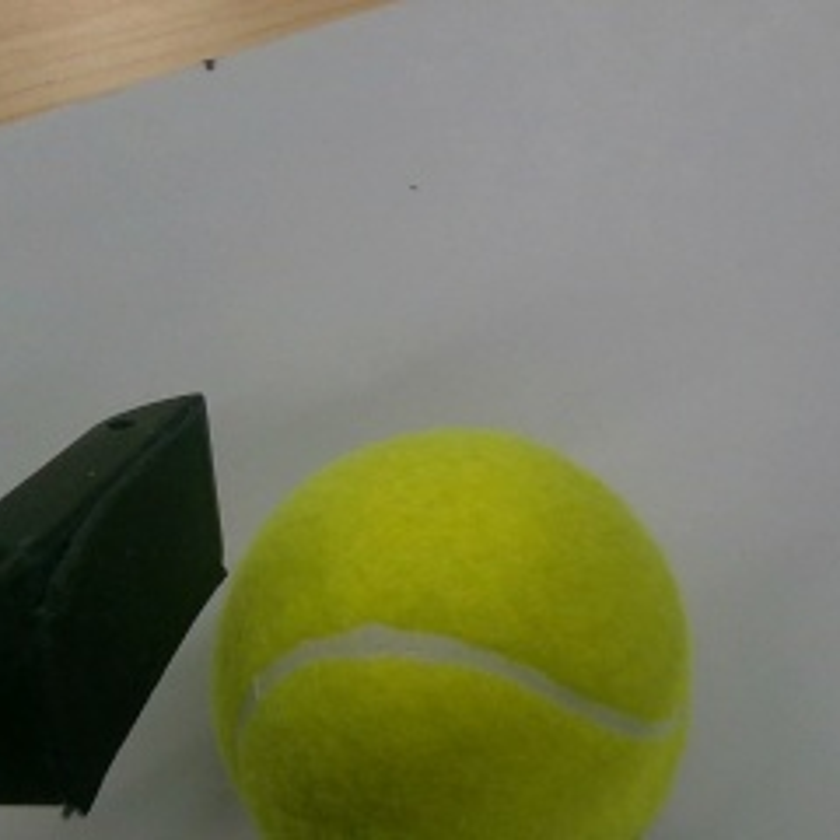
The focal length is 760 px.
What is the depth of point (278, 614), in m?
0.09
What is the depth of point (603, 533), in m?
0.09
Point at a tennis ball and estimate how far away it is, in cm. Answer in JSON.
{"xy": [453, 656], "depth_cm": 8.1}
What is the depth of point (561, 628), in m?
0.08
